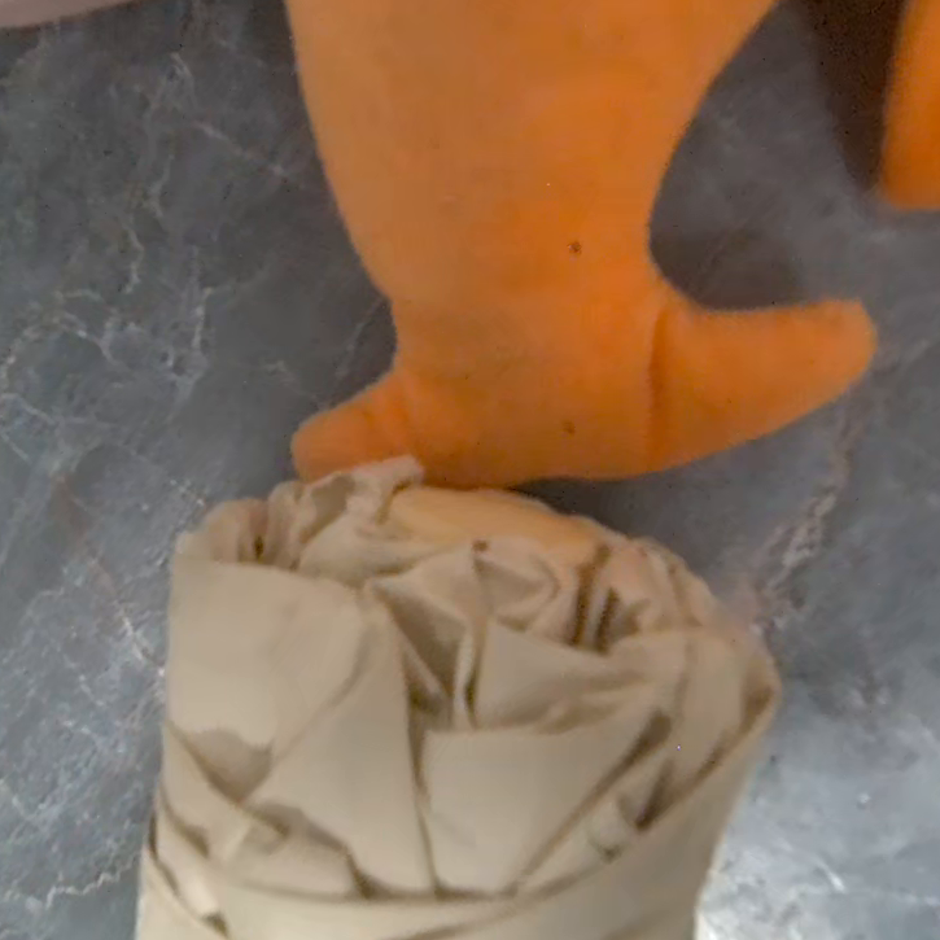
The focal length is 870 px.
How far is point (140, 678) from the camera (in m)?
0.14
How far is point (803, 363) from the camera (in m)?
0.09
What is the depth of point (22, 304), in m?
0.13
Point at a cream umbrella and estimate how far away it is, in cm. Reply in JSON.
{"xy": [473, 699], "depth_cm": 7.9}
